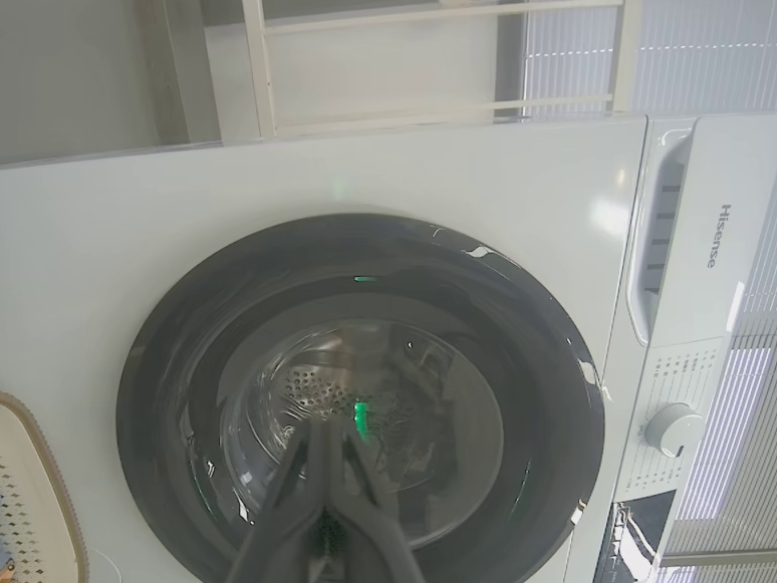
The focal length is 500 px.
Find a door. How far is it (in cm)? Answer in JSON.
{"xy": [499, 292], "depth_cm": 39.4}
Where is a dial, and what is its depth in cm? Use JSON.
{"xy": [673, 429], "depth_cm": 46.5}
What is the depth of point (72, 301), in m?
0.453
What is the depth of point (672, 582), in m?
1.630
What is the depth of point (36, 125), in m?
0.696
